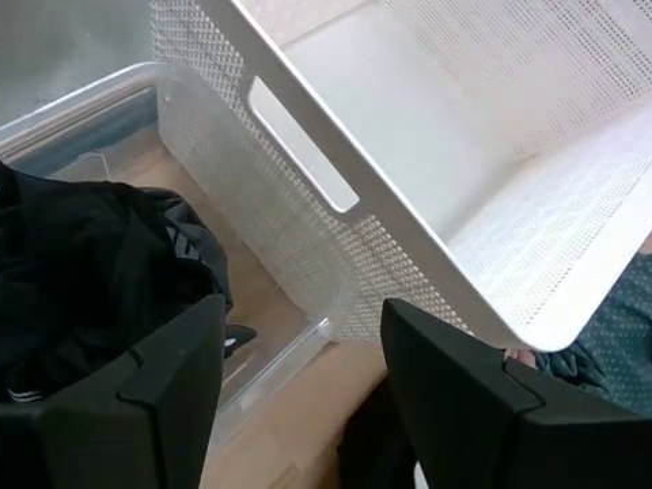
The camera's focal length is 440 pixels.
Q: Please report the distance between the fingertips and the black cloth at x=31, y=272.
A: 14.3 centimeters
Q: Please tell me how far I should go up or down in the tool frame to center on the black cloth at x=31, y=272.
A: down by 2.1 centimeters
